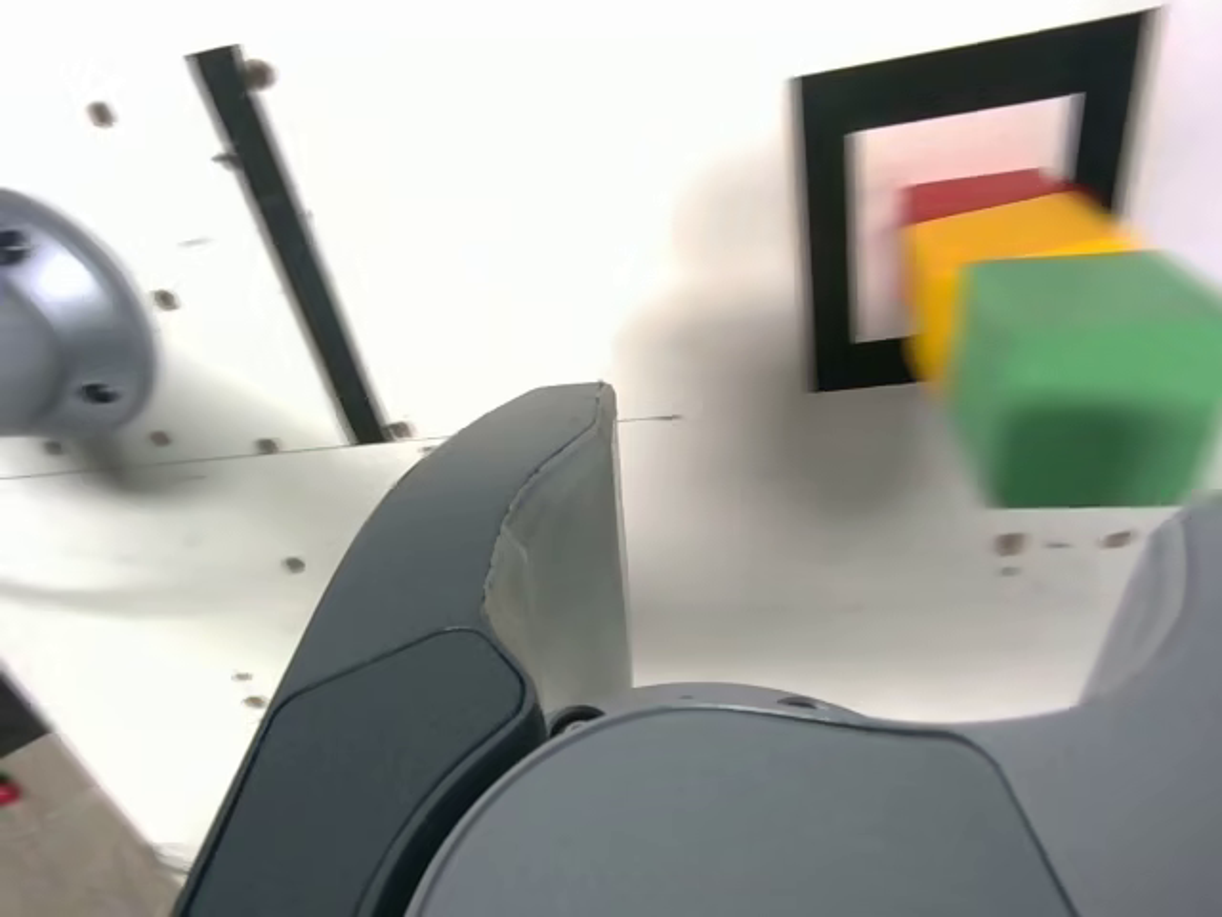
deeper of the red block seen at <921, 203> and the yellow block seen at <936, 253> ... the red block
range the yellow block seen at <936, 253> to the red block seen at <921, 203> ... 5.0 centimeters
